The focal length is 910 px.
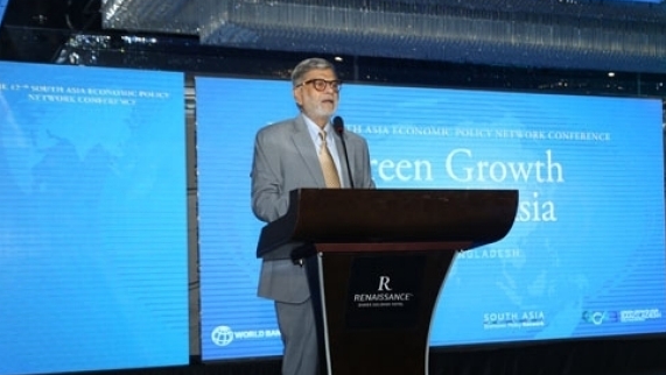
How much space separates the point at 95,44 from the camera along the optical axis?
16.2 feet

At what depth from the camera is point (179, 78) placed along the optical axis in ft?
16.3

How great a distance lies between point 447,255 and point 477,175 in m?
3.08

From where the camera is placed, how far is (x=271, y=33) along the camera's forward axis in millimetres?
4735

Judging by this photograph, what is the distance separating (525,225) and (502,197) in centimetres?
333

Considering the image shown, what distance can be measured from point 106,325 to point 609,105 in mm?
3356

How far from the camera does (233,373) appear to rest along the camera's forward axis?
197 inches

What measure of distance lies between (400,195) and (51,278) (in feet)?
9.83

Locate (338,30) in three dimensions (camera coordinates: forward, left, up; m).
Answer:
(4.79, -0.03, 0.83)

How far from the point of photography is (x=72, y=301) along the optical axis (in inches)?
186

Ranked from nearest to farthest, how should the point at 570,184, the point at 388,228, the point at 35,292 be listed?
1. the point at 388,228
2. the point at 35,292
3. the point at 570,184

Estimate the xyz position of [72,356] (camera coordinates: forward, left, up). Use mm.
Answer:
(4707, 1333, -871)

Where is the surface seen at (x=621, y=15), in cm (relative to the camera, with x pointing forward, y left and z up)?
(508, -163, 97)

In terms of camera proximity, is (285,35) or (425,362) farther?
(285,35)

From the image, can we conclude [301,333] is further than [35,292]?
No

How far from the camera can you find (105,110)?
483cm

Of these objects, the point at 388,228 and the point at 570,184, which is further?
the point at 570,184

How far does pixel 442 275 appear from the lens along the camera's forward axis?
2445 millimetres

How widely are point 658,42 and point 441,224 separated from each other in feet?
12.2

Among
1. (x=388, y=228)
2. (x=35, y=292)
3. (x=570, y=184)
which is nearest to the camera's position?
(x=388, y=228)

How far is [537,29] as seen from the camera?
5.16 metres

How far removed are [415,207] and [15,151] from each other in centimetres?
302

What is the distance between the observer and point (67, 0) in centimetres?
487
